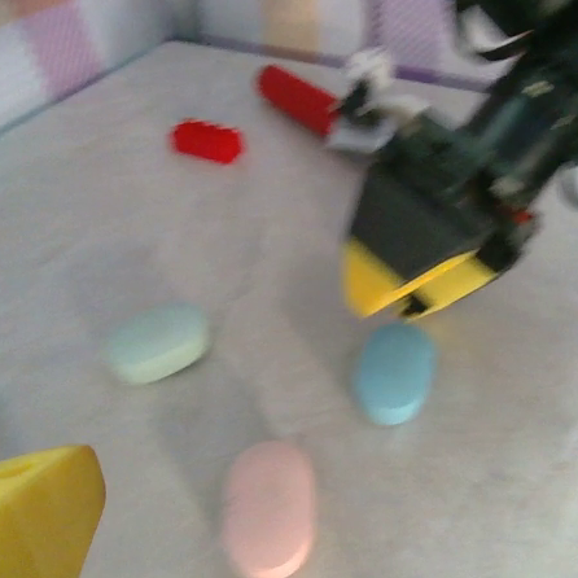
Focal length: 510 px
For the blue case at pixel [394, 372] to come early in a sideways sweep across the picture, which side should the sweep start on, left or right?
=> Right
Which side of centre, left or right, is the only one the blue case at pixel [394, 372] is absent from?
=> Left
